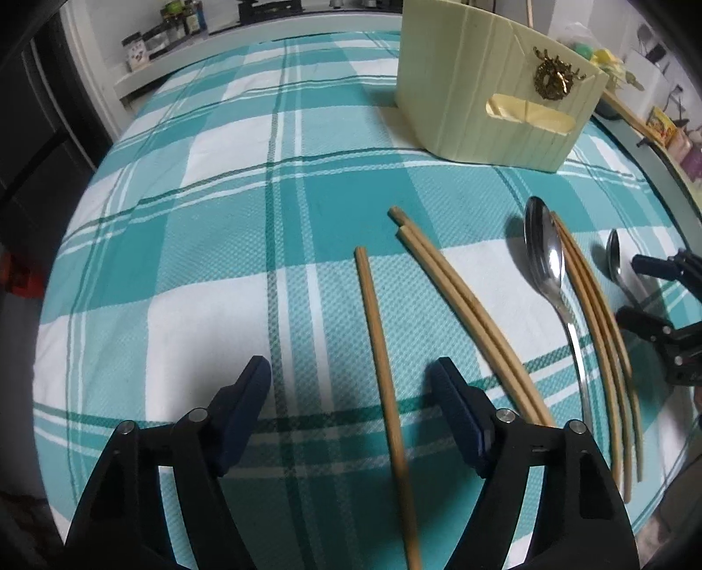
Question: Does the surface at (198, 372) appear closer to the camera than the surface at (504, 136) in this picture?
Answer: Yes

Question: Please compare the surface at (364, 298) and the surface at (479, 194) and say which is nearer to the camera. Tell me briefly.
Answer: the surface at (364, 298)

Question: Quick one: the surface at (541, 311) nearer the lens than the surface at (162, 247)?
Answer: Yes

Question: How much is the distance from the surface at (253, 270) to the surface at (504, 136), in millimeters? Tell me briefly.
Answer: Estimated: 197 mm.

Question: I'm checking: the surface at (253, 270) further than 230 mm from the camera?
Answer: No

